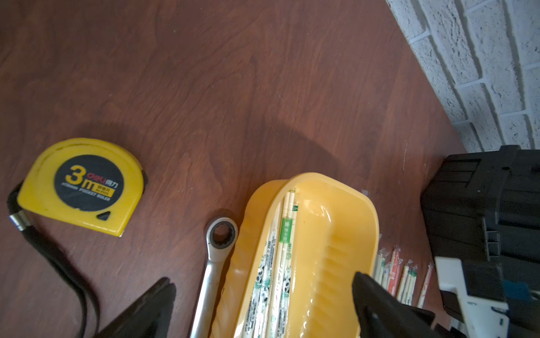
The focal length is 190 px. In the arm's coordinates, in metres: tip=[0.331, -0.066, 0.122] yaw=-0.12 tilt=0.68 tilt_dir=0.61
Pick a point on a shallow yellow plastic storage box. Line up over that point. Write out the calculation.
Shallow yellow plastic storage box: pixel (336, 233)
Spot straight below the gripper: (213, 224)
Error right in the image ~ 0.166 m
Error up in the image ~ -0.035 m
Image right, in the arm's axes = (cos(yaw), sin(yaw)) = (cos(-0.12), sin(-0.12)) = (0.993, -0.120)
Image up, in the arm's axes = (-sin(yaw), cos(yaw)) = (0.120, 0.993)
Move = error right * image right + error up * image up = 0.166 * (0.993, -0.120) + (-0.035) * (0.120, 0.993) = (0.161, -0.055) m
Goal = tip + move = (0.331, -0.066) + (0.161, -0.055) = (0.492, -0.121) m
Length of the move = sqrt(0.161**2 + (-0.055)**2) = 0.170 m
Lined up to begin with (within 0.02 m)? 0.170 >= 0.02, so no
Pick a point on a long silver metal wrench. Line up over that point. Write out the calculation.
Long silver metal wrench: pixel (222, 234)
Spot straight below the gripper: (213, 224)
Error right in the image ~ 0.011 m
Error up in the image ~ -0.013 m
Image right, in the arm's axes = (cos(yaw), sin(yaw)) = (cos(-0.12), sin(-0.12)) = (0.993, -0.120)
Image up, in the arm's axes = (-sin(yaw), cos(yaw)) = (0.120, 0.993)
Move = error right * image right + error up * image up = 0.011 * (0.993, -0.120) + (-0.013) * (0.120, 0.993) = (0.009, -0.014) m
Goal = tip + move = (0.331, -0.066) + (0.009, -0.014) = (0.340, -0.080) m
Length of the move = sqrt(0.009**2 + (-0.014)**2) = 0.017 m
Lined up to begin with (within 0.02 m)? 0.017 < 0.02, so yes
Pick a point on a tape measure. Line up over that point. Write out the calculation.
Tape measure: pixel (85, 182)
Spot straight below the gripper: (213, 224)
Error right in the image ~ -0.086 m
Error up in the image ~ 0.044 m
Image right, in the arm's axes = (cos(yaw), sin(yaw)) = (cos(-0.12), sin(-0.12)) = (0.993, -0.120)
Image up, in the arm's axes = (-sin(yaw), cos(yaw)) = (0.120, 0.993)
Move = error right * image right + error up * image up = -0.086 * (0.993, -0.120) + 0.044 * (0.120, 0.993) = (-0.080, 0.054) m
Goal = tip + move = (0.331, -0.066) + (-0.080, 0.054) = (0.251, -0.012) m
Length of the move = sqrt((-0.080)**2 + 0.054**2) = 0.097 m
Lined up to begin with (within 0.02 m)? 0.097 >= 0.02, so no
